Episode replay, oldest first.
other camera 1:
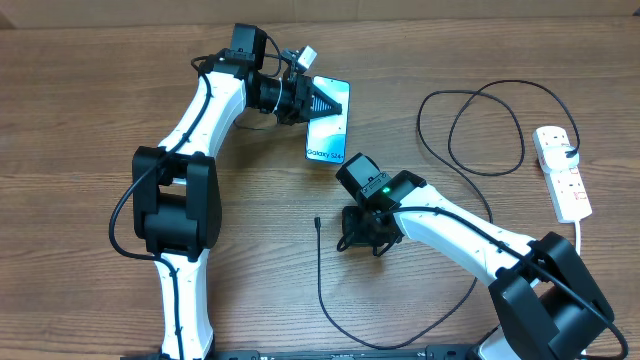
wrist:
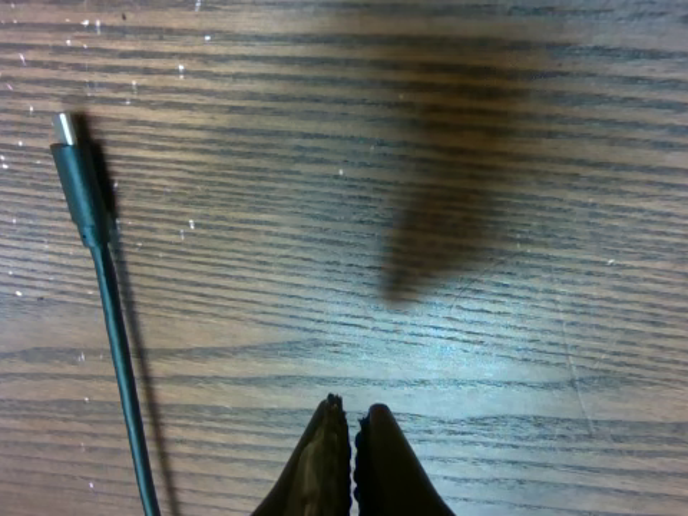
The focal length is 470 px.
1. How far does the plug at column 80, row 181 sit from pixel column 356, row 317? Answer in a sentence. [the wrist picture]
As the crow flies, pixel column 356, row 317 to the plug at column 80, row 181 is 76 millimetres.
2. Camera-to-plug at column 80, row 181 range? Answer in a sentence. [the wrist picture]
The plug at column 80, row 181 lies at roughly 116 millimetres from the camera.
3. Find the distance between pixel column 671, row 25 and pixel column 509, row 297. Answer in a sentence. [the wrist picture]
Pixel column 671, row 25 and pixel column 509, row 297 are 62 millimetres apart.
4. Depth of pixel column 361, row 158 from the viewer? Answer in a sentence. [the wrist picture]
Relative to the camera, pixel column 361, row 158 sits at a depth of 104 millimetres.
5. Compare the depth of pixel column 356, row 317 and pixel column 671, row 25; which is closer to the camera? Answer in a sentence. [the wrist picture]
Of pixel column 356, row 317 and pixel column 671, row 25, the camera is closer to pixel column 671, row 25.
